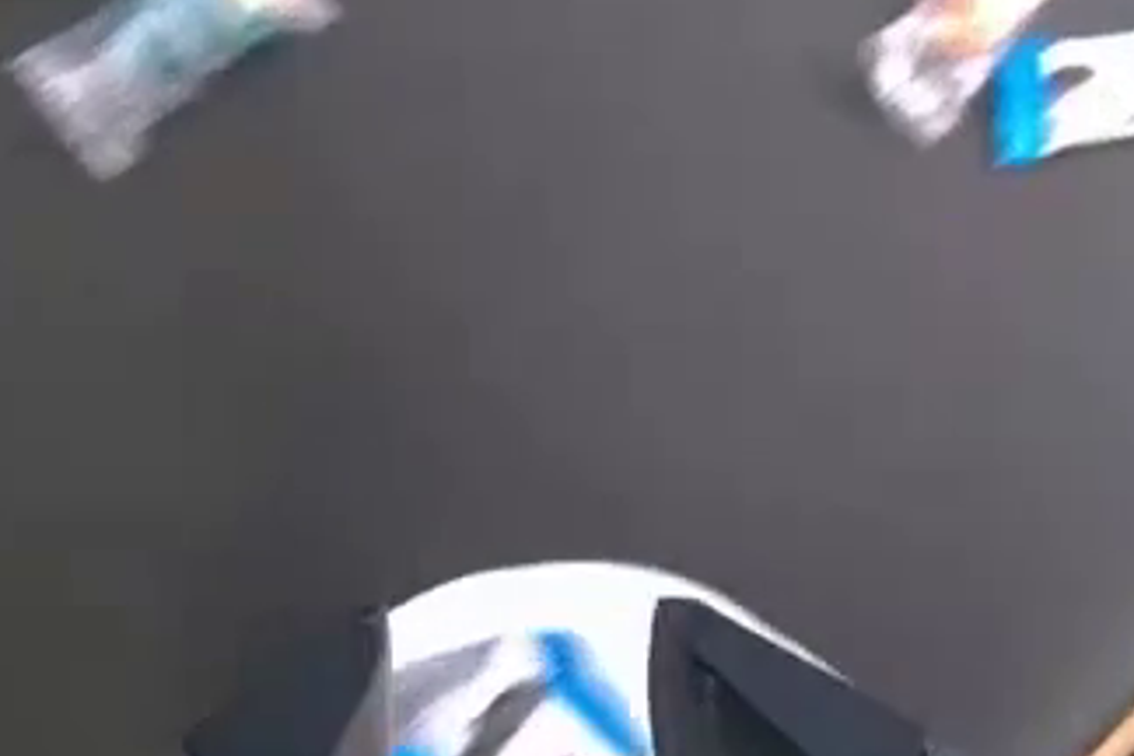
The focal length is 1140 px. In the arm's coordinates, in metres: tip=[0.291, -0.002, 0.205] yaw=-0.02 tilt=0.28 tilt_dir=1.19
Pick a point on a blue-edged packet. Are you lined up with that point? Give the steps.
Blue-edged packet: pixel (1093, 89)
Spot straight below the gripper: (389, 443)
Offset right in the image ≈ 0.208 m
Offset up in the image ≈ 0.105 m
Image right, in the arm's axes = (cos(yaw), sin(yaw)) = (cos(-0.02), sin(-0.02)) = (1.000, -0.020)
Image up, in the arm's axes = (-sin(yaw), cos(yaw)) = (0.020, 1.000)
Move = offset right × image right + offset up × image up = 0.208 × (1.000, -0.020) + 0.105 × (0.020, 1.000) = (0.210, 0.101) m
Goal = tip + move = (0.291, -0.002) + (0.210, 0.101) = (0.501, 0.099) m
Distance to move = √(0.210² + 0.101²) = 0.233 m
Lined up (within 0.02 m)? 0.233 ≥ 0.02, so no
